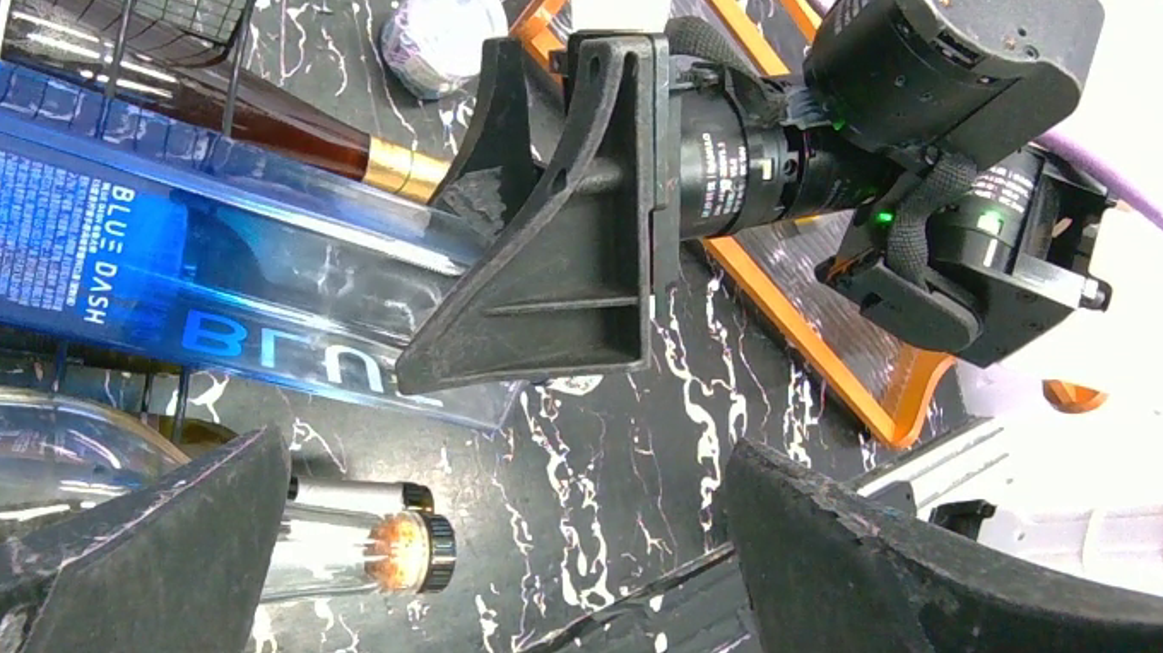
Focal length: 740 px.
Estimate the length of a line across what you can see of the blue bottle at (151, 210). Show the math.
Physical size: about 6.8 cm
Edges: (107, 344), (181, 124)
Size in pixels = sqrt((181 - 107)^2 + (344 - 124)^2) = 232 px
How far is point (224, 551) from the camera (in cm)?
11.8
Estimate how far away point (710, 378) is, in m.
0.578
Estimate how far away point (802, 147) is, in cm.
26.6
